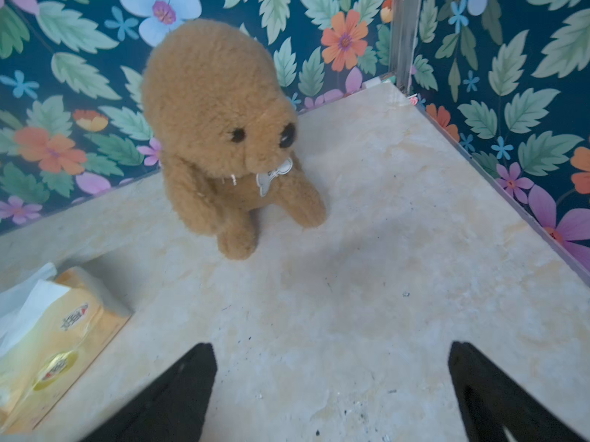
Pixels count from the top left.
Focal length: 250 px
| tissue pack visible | yep |
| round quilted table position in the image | not in frame |
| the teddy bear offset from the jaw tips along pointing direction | 13 cm |
